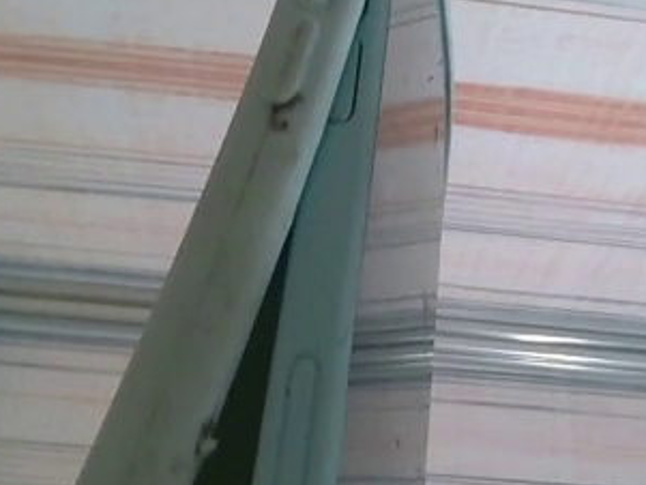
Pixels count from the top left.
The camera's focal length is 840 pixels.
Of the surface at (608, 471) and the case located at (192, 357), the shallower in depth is the case located at (192, 357).
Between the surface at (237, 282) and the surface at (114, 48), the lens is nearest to the surface at (237, 282).
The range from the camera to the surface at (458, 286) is 75.6 cm.
